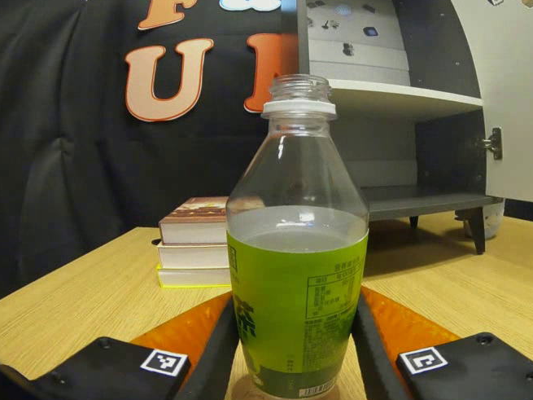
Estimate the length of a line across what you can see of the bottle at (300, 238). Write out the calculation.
Physical size ≈ 5.6 cm
Opposite edges: (228, 238), (366, 238)
Apparent size = 366 - 228 = 138 px
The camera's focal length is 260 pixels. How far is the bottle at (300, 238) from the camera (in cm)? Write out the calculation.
Distance from the camera = focal length × physical size / apparent size = 260 × 5.6 / 138 = 10.6 cm
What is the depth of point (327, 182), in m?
0.102
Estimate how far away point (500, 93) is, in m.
0.340
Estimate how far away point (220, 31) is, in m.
0.729
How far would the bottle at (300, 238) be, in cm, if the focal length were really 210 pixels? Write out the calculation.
Distance from the camera = focal length × physical size / apparent size = 210 × 5.6 / 138 = 8.5 cm
